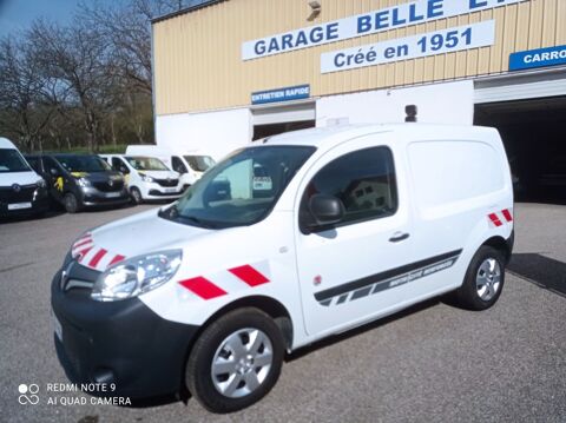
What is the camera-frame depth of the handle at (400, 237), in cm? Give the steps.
Opposite edges: (388, 240), (409, 233)
Actual size across the view ≈ 16.5 cm
Apparent size = sqrt((409 - 388)^2 + (240 - 233)^2) = 22 px
Focal length ≈ 460 px
Depth = focal length * actual size / apparent size = 460 * 16.5 / 22 = 345.0 cm
